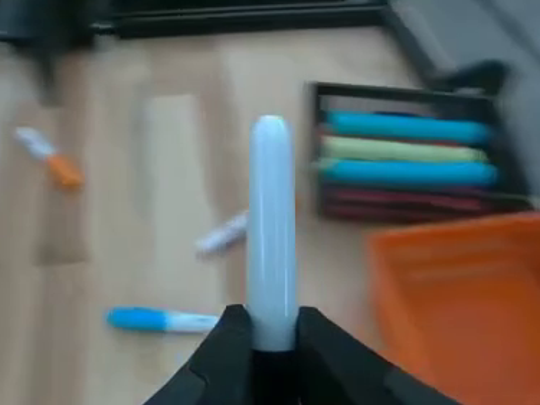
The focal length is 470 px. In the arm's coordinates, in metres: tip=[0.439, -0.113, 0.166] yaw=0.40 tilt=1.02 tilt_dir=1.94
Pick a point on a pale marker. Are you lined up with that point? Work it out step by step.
Pale marker: pixel (268, 228)
Going straight down, the gripper lands at: (272, 322)
Offset right in the picture: about -0.002 m
Offset up in the picture: about 0.013 m
Picture right, in the arm's axes = (cos(yaw), sin(yaw)) = (cos(0.40), sin(0.40)) = (0.921, 0.389)
Picture up, in the arm's axes = (-sin(yaw), cos(yaw)) = (-0.389, 0.921)
Move = offset right * picture right + offset up * picture up = -0.002 * (0.921, 0.389) + 0.013 * (-0.389, 0.921) = (-0.007, 0.011) m
New position = tip + move = (0.439, -0.113) + (-0.007, 0.011) = (0.432, -0.102) m
Length of the move = sqrt((-0.007)^2 + 0.011^2) = 0.013 m
Lined up (within 0.02 m)? 0.013 < 0.02, so yes
